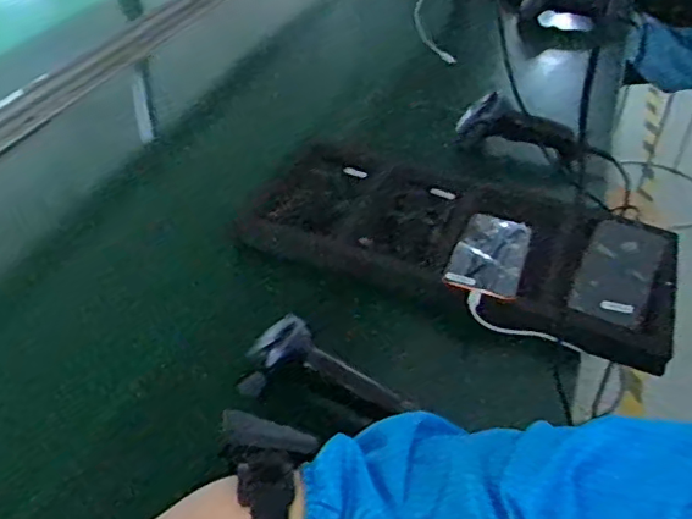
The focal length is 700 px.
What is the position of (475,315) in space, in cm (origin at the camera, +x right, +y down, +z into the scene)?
(12.4, 5.4, 66.9)

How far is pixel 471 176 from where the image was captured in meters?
0.870

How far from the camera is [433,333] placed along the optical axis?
27.56 inches

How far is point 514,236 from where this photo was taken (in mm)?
764

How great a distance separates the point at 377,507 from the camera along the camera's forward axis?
16.68 inches

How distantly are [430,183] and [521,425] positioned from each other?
32.4 centimetres

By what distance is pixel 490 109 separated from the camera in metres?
0.892

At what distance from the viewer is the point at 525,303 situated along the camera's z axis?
0.688 metres

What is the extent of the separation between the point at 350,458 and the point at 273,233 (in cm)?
37.5

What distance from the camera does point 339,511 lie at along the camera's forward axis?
42.1 centimetres

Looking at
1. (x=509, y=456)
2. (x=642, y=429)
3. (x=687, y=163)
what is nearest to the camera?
(x=642, y=429)

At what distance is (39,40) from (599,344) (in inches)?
68.02

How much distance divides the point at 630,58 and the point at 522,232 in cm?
91.8

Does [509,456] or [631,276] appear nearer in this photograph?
[509,456]

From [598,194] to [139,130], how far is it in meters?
1.603

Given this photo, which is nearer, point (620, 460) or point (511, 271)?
point (620, 460)

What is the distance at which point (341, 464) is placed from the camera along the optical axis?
0.437m

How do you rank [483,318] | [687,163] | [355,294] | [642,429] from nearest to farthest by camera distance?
[642,429]
[483,318]
[355,294]
[687,163]

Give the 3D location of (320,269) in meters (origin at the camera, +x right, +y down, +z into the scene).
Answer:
(-0.028, 0.011, 0.755)

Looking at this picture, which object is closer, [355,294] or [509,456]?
[509,456]

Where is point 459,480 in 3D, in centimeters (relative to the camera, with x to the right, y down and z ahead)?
(7.0, 13.7, 43.3)

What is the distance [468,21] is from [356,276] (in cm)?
82.5

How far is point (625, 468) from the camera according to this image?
15.33 inches
